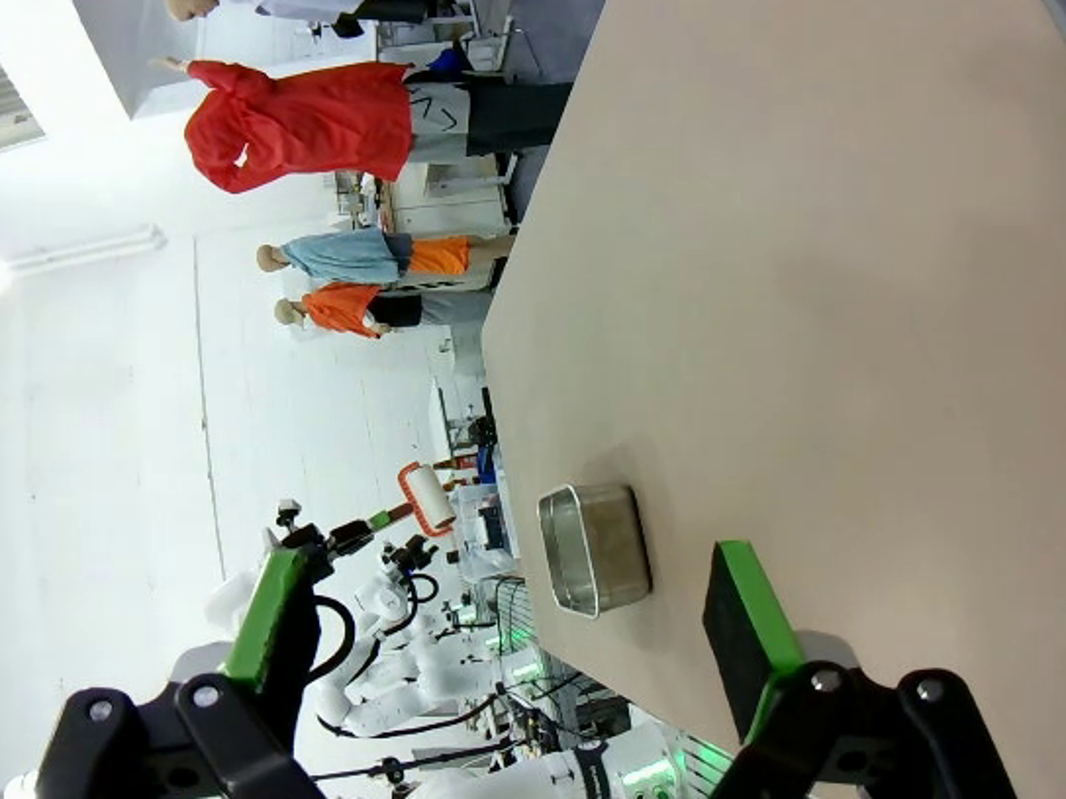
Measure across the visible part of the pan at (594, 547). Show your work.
Real size ≈ 11.5 cm
Edge pixels: (583, 486), (607, 611)
Size in the image = sqrt((607 - 583)^2 + (611 - 486)^2) = 127 px
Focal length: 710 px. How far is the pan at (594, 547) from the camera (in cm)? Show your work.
Distance from the camera = focal length * real size / size in the image = 710 * 11.5 / 127 = 64.3 cm
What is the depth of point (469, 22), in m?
4.237
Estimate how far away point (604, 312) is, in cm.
64.2
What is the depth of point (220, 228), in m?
5.373
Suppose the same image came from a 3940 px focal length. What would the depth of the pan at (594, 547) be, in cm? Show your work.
Distance from the camera = focal length * real size / size in the image = 3940 * 11.5 / 127 = 356.8 cm
